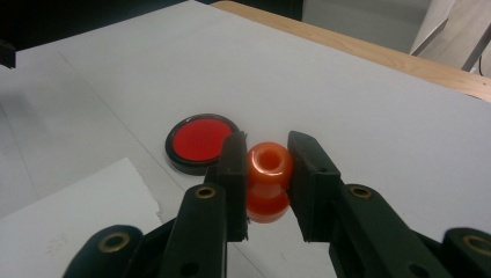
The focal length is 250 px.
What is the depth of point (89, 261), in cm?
5.1
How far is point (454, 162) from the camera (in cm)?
21.8
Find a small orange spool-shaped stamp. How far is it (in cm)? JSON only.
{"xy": [266, 180], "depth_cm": 8.8}
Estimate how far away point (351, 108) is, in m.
0.276
